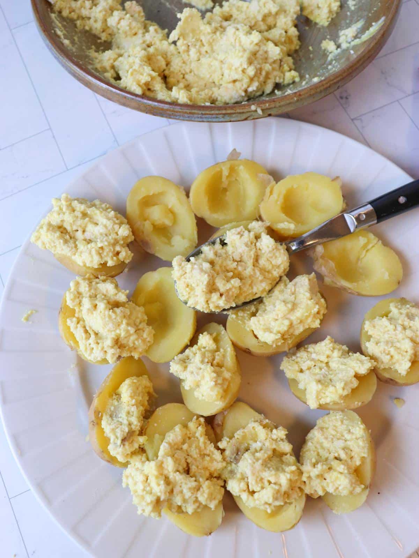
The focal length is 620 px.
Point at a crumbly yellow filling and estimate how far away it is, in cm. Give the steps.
Pixel: (231, 269)
Edges: (177, 292), (284, 247)
Size in the image = sqrt((284 - 177)**2 + (292 - 247)**2) = 116 px
Physical size ~ 6.2 cm
Depth = focal length * physical size / size in the image = 620 * 6.2 / 116 = 33.1 cm
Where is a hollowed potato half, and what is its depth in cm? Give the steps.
Pixel: (152, 449)
Edges: (161, 407), (203, 535)
Size in the image = sqrt((203 - 161)**2 + (535 - 407)**2) = 135 px
Physical size ~ 7.3 cm
Depth = focal length * physical size / size in the image = 620 * 7.3 / 135 = 33.5 cm
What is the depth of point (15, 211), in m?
0.397
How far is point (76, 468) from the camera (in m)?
0.341
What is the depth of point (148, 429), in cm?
33.7
